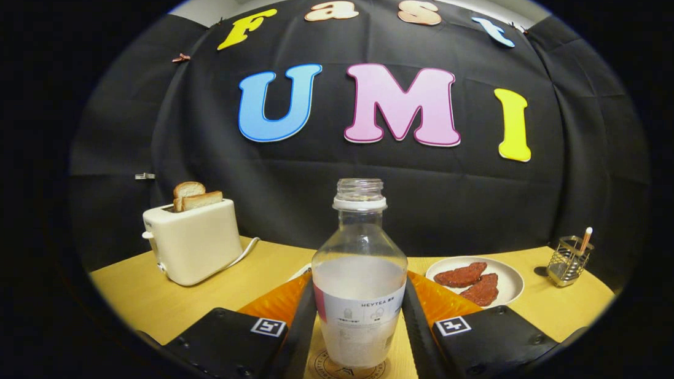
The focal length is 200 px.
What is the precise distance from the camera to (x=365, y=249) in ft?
0.342

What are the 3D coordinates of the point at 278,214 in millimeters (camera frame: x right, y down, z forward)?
(-190, 90, 630)

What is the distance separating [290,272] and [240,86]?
745mm

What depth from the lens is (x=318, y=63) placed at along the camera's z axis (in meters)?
0.549

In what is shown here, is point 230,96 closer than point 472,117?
No

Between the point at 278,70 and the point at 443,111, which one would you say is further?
the point at 278,70

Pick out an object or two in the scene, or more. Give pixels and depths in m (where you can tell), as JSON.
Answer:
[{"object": "wooden table", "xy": [143, 297]}, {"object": "round wooden coaster", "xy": [333, 373]}, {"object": "wire holder", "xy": [568, 261]}, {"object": "white plate", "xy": [511, 278], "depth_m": 0.241}, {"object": "clear plastic bottle", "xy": [359, 239]}, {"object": "cream toaster", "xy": [193, 246]}]

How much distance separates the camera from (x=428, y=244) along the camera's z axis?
543 mm

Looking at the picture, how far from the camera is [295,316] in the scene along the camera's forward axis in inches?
3.25

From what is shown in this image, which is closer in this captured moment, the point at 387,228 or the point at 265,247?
the point at 265,247

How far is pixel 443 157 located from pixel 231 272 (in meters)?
0.630

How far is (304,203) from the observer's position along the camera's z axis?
1.986 ft

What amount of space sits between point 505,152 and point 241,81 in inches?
38.99

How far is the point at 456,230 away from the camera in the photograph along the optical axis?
0.520 meters

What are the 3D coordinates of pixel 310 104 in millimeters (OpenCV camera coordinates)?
(-88, -297, 566)

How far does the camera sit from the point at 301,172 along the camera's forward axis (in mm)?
595

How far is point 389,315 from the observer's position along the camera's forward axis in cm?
9.6

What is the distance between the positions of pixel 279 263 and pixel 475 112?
2.365 ft
